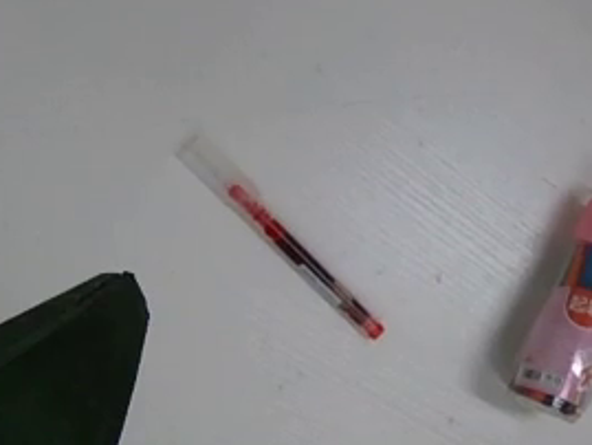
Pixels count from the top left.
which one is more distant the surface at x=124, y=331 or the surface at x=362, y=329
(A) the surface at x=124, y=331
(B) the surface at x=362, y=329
(B) the surface at x=362, y=329
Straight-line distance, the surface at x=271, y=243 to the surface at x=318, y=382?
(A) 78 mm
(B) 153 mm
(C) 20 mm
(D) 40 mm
(A) 78 mm
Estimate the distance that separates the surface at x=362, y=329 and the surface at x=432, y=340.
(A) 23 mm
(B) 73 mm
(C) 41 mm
(C) 41 mm
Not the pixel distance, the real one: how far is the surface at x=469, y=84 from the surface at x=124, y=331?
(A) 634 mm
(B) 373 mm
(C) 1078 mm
(B) 373 mm
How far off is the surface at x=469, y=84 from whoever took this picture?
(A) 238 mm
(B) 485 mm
(B) 485 mm
